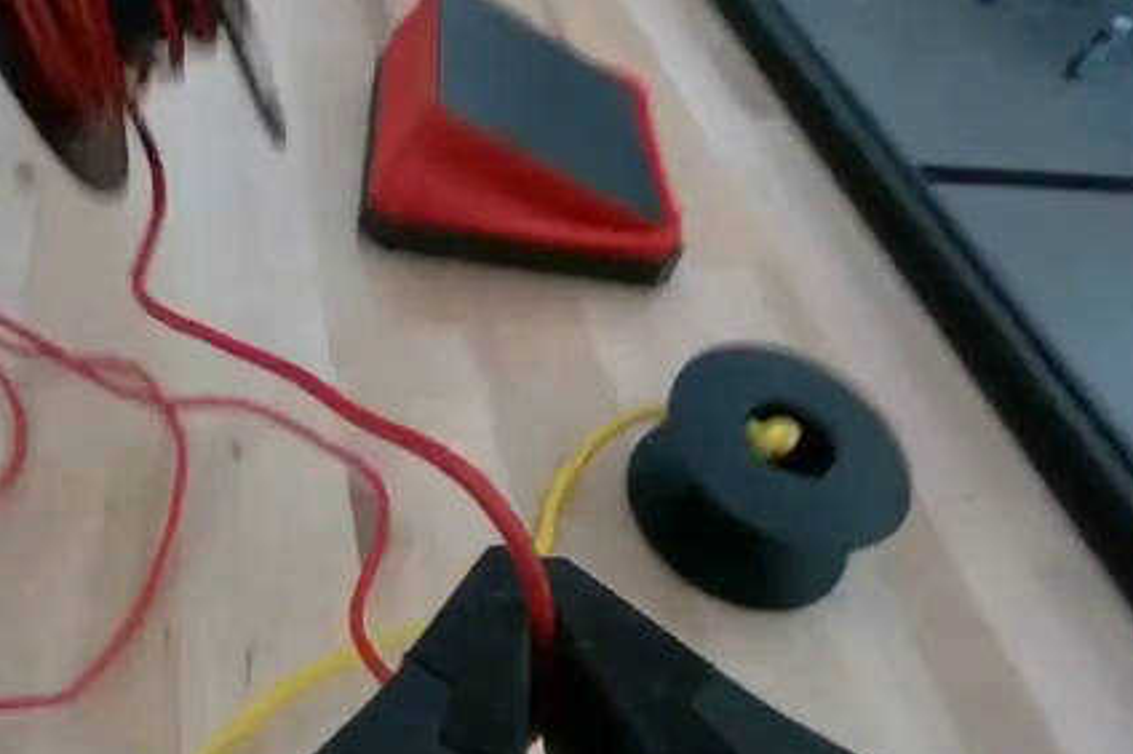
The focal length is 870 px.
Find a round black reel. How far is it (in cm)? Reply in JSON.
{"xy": [757, 525], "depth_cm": 20.8}
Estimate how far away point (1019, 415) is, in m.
0.293
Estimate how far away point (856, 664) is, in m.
0.229
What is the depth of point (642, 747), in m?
0.064
